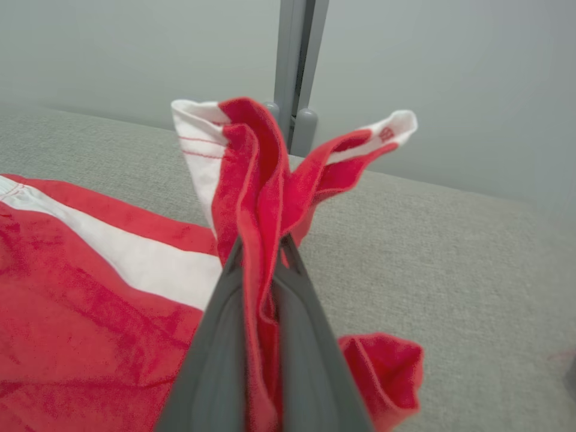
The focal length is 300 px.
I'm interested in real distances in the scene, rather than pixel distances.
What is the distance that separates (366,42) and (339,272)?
0.377 meters

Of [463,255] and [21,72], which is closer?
[463,255]

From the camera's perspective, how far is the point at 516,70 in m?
0.424

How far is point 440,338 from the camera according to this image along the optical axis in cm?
19.6

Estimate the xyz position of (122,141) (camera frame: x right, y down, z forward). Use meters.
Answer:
(-0.171, -0.077, 0.290)

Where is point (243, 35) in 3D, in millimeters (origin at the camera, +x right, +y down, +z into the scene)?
(-70, -287, 457)

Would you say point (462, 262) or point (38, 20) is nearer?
point (462, 262)

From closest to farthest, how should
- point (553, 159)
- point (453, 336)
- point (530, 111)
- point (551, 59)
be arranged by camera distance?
point (453, 336)
point (551, 59)
point (530, 111)
point (553, 159)

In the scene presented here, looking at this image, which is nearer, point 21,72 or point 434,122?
point 434,122

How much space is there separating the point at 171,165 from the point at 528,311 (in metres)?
0.308

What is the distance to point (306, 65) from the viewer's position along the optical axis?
18.93 inches

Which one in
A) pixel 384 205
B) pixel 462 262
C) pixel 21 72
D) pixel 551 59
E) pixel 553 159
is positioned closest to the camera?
pixel 462 262

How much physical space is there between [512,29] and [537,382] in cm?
42.3

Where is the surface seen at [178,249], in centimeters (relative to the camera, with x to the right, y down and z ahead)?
(-7.4, 2.3, 19.4)

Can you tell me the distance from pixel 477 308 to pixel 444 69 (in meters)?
0.377

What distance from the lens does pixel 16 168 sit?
24.5 centimetres

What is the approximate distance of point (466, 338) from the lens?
198mm

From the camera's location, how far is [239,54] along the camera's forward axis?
1.583ft

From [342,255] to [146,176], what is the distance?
0.183m

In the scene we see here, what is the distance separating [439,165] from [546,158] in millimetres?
165

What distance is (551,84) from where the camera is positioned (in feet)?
1.405

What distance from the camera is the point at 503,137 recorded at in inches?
19.95

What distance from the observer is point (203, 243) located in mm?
200
